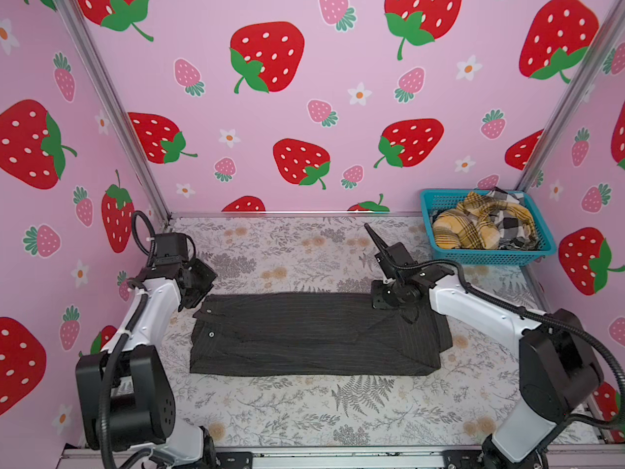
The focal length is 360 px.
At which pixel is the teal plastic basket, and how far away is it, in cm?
(466, 226), 106.0 cm
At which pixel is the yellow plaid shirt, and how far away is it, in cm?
(472, 223), 107.3 cm
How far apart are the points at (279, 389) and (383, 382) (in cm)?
25.1
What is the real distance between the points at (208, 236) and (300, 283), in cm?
35.7
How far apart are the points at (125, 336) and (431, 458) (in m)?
0.679
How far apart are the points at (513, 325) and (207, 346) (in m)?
0.710
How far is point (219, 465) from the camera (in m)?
0.754
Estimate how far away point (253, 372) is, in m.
0.888
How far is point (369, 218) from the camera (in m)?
1.240
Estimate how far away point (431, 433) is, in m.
0.804
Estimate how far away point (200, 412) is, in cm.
83.4
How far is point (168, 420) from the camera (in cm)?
47.0
